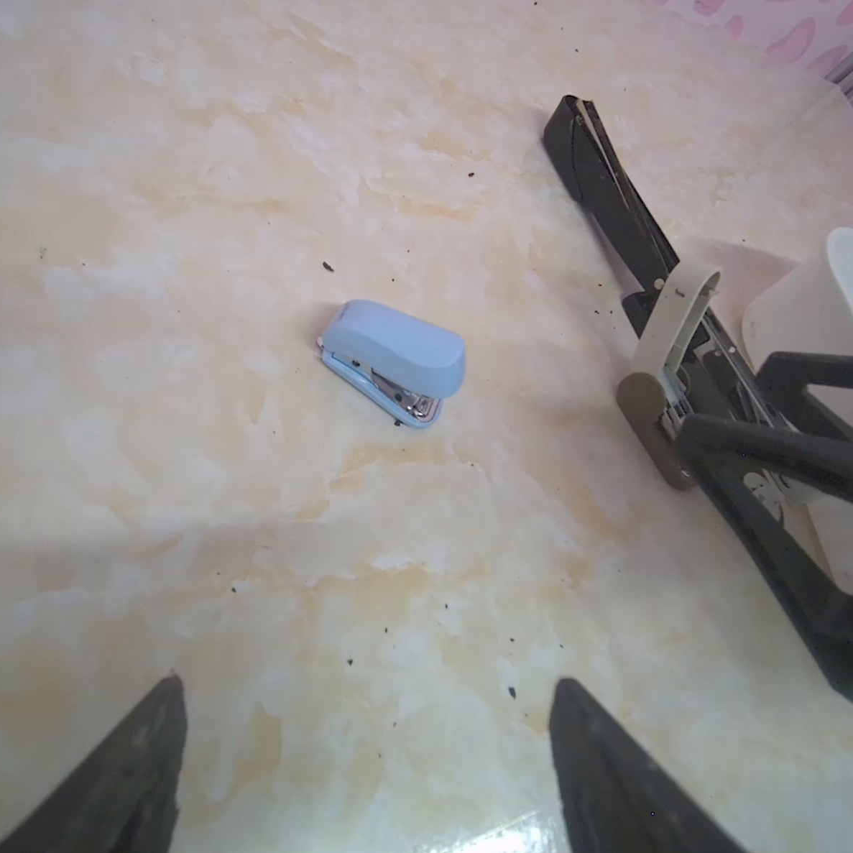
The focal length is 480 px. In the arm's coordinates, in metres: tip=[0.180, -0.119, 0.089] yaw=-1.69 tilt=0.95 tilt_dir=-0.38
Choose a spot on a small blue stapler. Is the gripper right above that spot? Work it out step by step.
Small blue stapler: at (393, 354)
Spot straight below the gripper: (276, 692)
Error right in the picture ≈ 0.033 m
Error up in the picture ≈ 0.114 m
Picture right, in the arm's axes = (cos(yaw), sin(yaw)) = (cos(-1.69), sin(-1.69)) = (-0.119, -0.993)
Picture up, in the arm's axes = (-sin(yaw), cos(yaw)) = (0.993, -0.119)
Move = error right * picture right + error up * picture up = 0.033 * (-0.119, -0.993) + 0.114 * (0.993, -0.119) = (0.109, -0.046) m
Goal = tip + move = (0.180, -0.119) + (0.109, -0.046) = (0.289, -0.165) m
Distance to move = sqrt(0.109^2 + (-0.046)^2) = 0.118 m
Lined up (within 0.02 m)? 0.118 >= 0.02, so no
